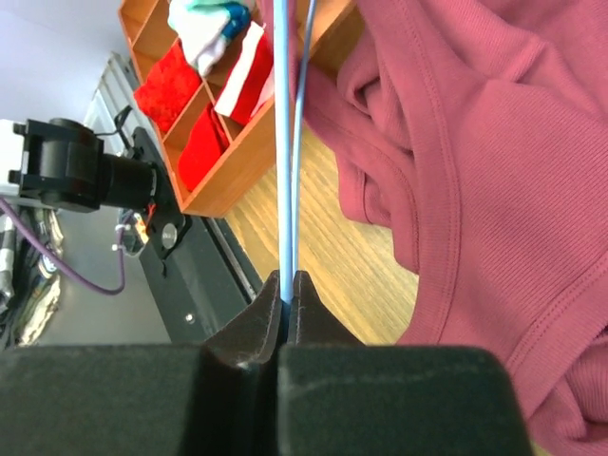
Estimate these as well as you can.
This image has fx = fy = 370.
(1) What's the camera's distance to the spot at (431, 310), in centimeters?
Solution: About 21.3cm.
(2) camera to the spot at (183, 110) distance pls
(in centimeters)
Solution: It's roughly 36.5cm from the lens.
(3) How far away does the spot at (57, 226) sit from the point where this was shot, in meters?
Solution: Estimated at 0.688m.
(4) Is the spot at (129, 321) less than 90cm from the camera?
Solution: yes
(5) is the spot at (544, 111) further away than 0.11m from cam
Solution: yes
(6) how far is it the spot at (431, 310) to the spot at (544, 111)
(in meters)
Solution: About 0.118m apart.
